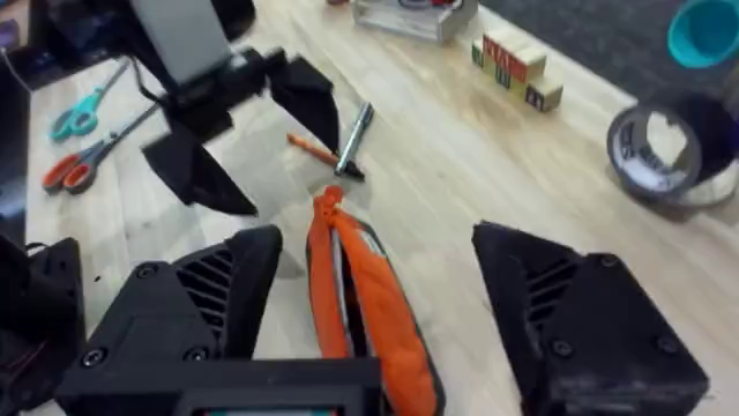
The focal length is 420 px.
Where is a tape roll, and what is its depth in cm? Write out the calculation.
Position in the image: (655, 179)
Opposite edges: (666, 105), (681, 195)
Size in pixels = sqrt((681 - 666)**2 + (195 - 105)**2) = 91 px
Real size ~ 8.3 cm
Depth = focal length * real size / size in pixels = 420 * 8.3 / 91 = 38.3 cm
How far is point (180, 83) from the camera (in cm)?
36.6
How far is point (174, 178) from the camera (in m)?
0.339
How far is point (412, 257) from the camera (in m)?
0.444
